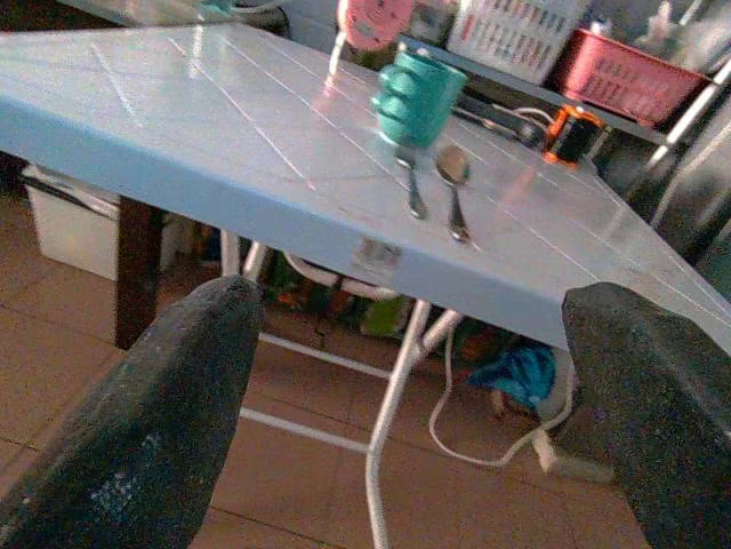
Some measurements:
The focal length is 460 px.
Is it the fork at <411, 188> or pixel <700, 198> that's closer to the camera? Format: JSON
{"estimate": "fork at <411, 188>"}
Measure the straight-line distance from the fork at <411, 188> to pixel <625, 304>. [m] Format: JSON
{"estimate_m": 0.352}
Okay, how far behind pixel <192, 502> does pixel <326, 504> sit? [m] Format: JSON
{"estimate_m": 0.841}
